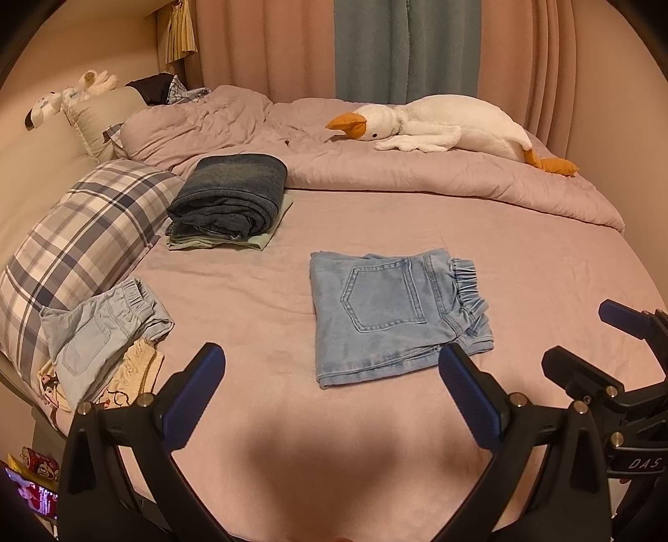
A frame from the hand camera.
Going straight from the bunched duvet at pixel (417, 175) to the goose plush at pixel (451, 125) covers 0.27 m.
Behind the pale green garment at pixel (260, 240), at a greater camera distance, sits the goose plush at pixel (451, 125), by 0.16 m.
The depth at the bunched duvet at pixel (417, 175) is 0.56 m.
